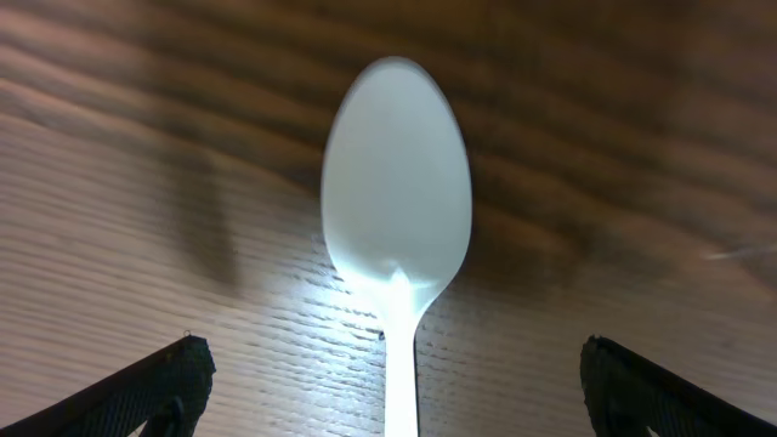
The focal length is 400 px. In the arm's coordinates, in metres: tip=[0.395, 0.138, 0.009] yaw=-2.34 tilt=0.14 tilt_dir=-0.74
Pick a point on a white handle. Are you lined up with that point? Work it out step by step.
White handle: pixel (401, 419)
Where the gripper would land: (388, 316)
Error right in the picture: about 0.005 m
Error up in the picture: about -0.040 m
Picture right, in the arm's axes = (cos(yaw), sin(yaw)) = (cos(-2.34), sin(-2.34)) = (-0.696, -0.718)
Picture up, in the arm's axes = (-sin(yaw), cos(yaw)) = (0.718, -0.696)
Move = error right * picture right + error up * picture up = 0.005 * (-0.696, -0.718) + (-0.040) * (0.718, -0.696) = (-0.032, 0.024) m
Goal = tip + move = (0.395, 0.138) + (-0.032, 0.024) = (0.363, 0.162) m
Length of the move = sqrt((-0.032)^2 + 0.024^2) = 0.040 m
Lined up (within 0.02 m)? 0.040 >= 0.02, so no
